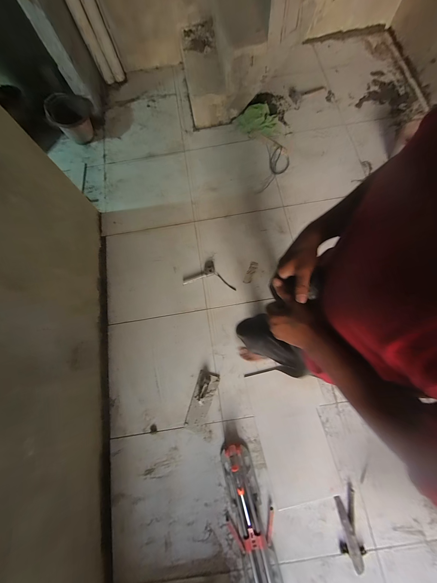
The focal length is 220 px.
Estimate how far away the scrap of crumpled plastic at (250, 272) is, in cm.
137.9
